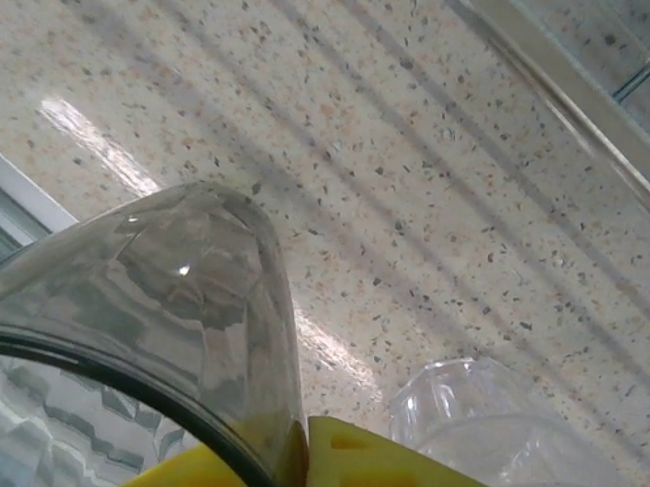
Question: the depth at the point at <587, 287>? (in cm) Leave out the unit.
Answer: 21.0

Question: Work out which of the point at <39, 145> and the point at <417, 471> is closer to the camera.
Answer: point at <417, 471>

Question: At what distance from the camera does the point at <391, 182> appear? (in cm) Leave out the unit.
Answer: 20.1

Question: Are the camera and the point at <610, 125> separated by more than 40 centimeters? Write 1 for yes and 0 for no.
Answer: 0

Question: Roughly how far is the point at <39, 145> from the point at <391, 182> in the actual scene? (in cm) Leave out the unit.
Answer: 14.2

Question: camera to the point at <42, 66> distance pls
(in cm) Leave out the unit.
Answer: 19.3

